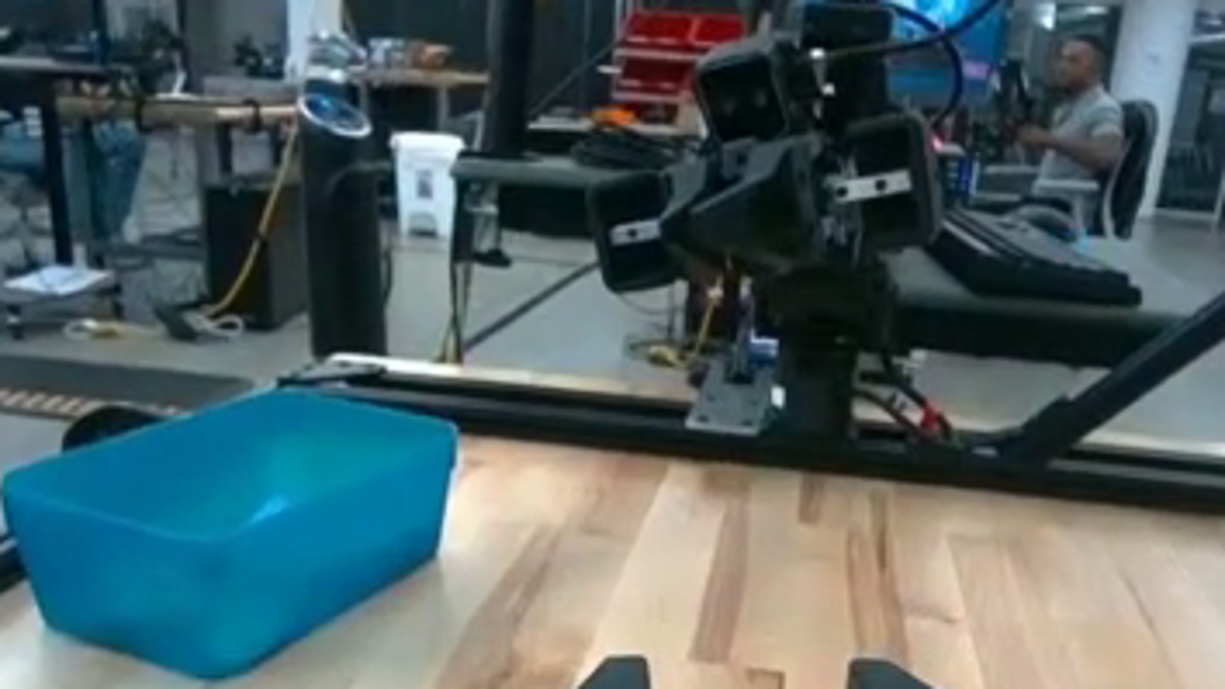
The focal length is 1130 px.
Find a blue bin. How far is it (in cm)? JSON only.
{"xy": [174, 545], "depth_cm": 43.6}
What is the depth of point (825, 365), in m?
0.740
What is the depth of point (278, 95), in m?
4.951
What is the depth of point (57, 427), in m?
3.233
